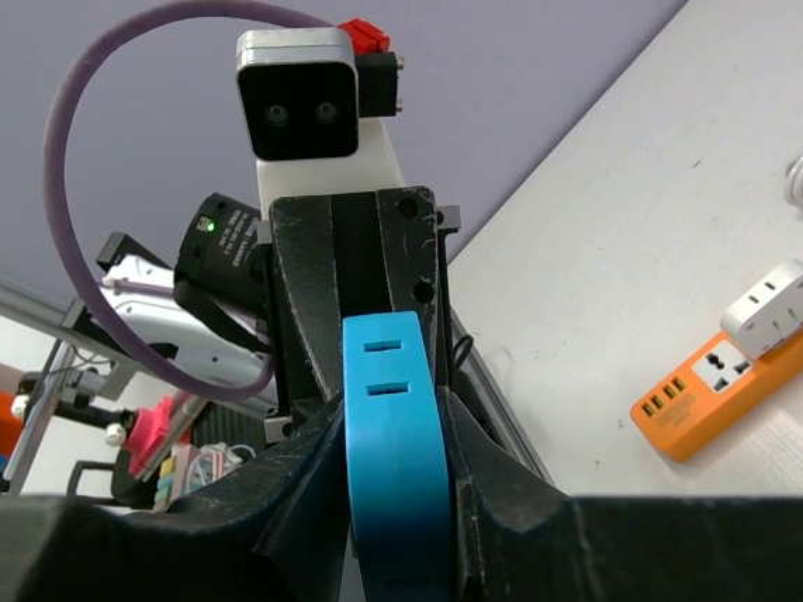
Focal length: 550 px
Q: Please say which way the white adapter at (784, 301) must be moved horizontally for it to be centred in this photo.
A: left
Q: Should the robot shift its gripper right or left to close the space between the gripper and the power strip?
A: right
